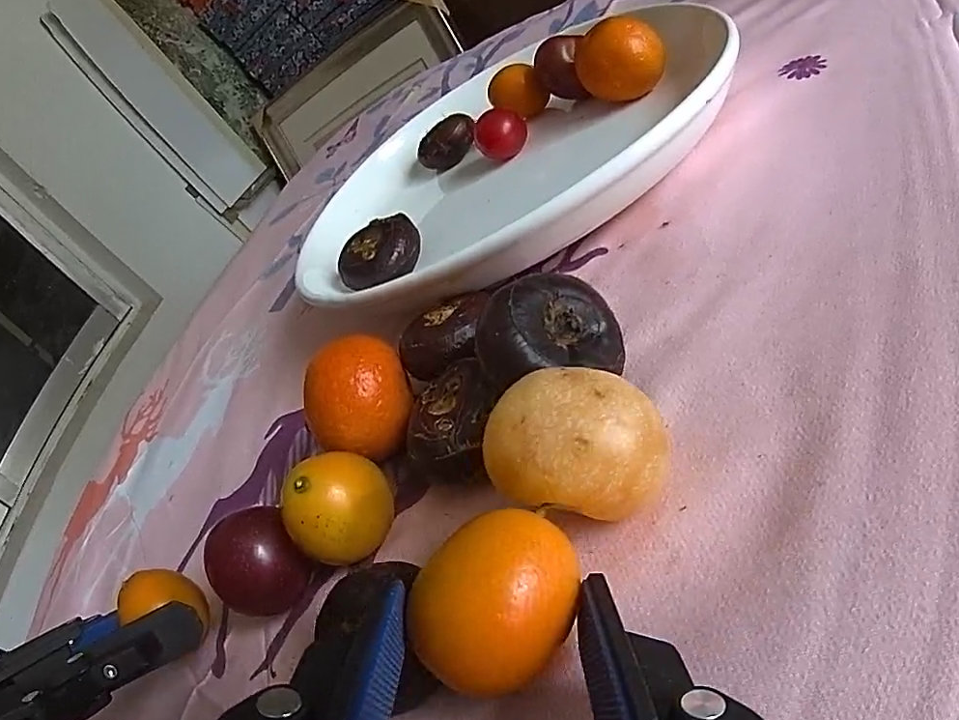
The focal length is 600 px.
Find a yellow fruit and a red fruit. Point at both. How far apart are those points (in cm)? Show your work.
Yellow fruit: pixel (336, 500), depth ≈ 17.1 cm
Red fruit: pixel (497, 133), depth ≈ 28.1 cm
Difference in the image plane ≈ 18.4 cm
Depth difference = 28.1 − 17.1 = 11.0 cm
Total distance = √(difference in the image plane² + depth difference²) = √(18.4² + 11.0²) = 21.4 cm
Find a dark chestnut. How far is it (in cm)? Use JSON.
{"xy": [384, 251], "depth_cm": 25.6}
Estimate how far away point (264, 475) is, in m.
0.27
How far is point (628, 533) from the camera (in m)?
0.14
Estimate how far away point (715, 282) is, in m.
0.17
